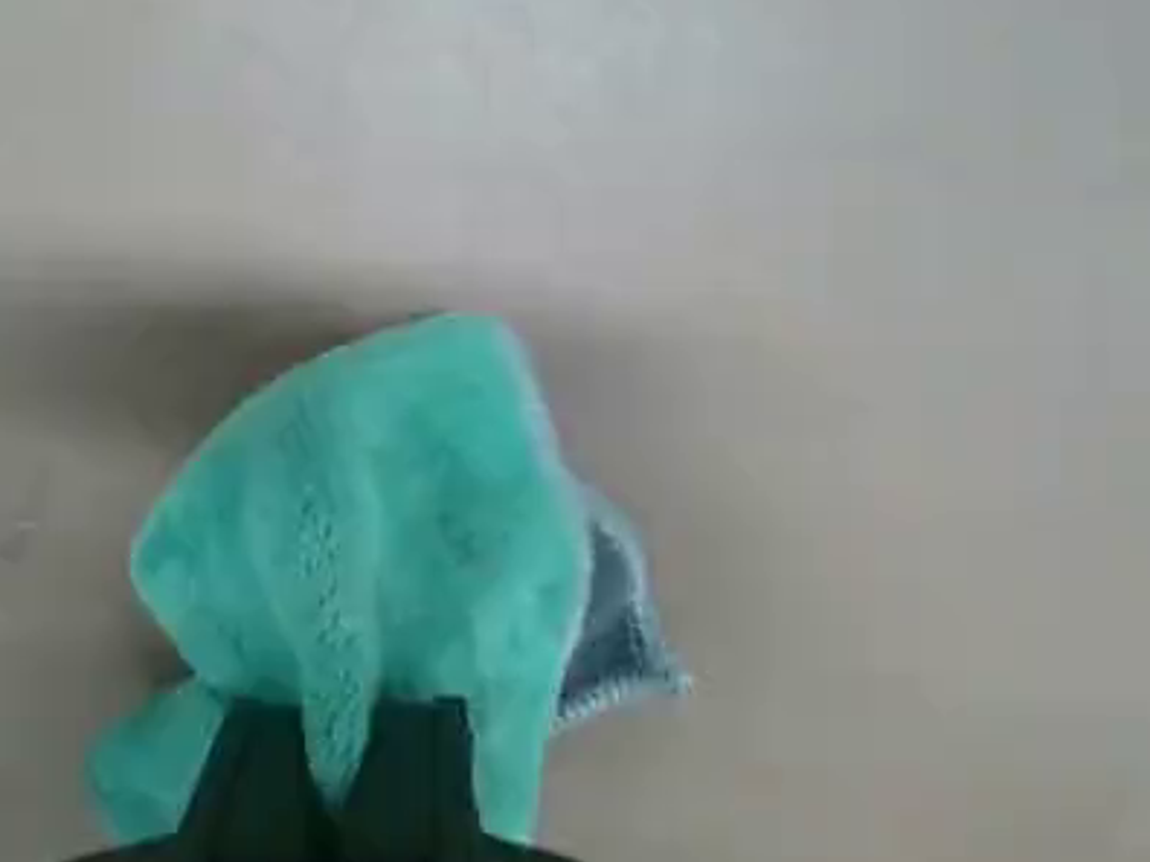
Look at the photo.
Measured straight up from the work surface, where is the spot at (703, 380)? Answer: 0.0 in
